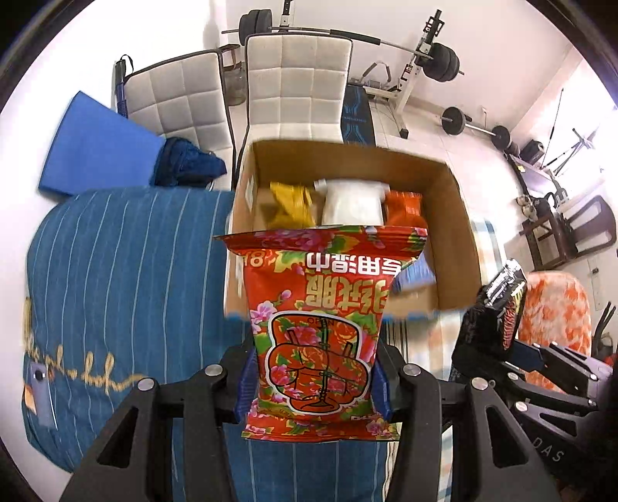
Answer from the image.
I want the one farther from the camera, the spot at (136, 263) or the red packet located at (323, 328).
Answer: The spot at (136, 263)
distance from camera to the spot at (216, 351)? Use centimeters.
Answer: 30.6 centimeters
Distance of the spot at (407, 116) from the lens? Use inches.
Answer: 65.6 inches
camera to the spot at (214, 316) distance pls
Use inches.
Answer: 12.7 inches
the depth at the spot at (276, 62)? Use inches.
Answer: 24.6 inches
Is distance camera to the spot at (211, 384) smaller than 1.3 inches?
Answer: No
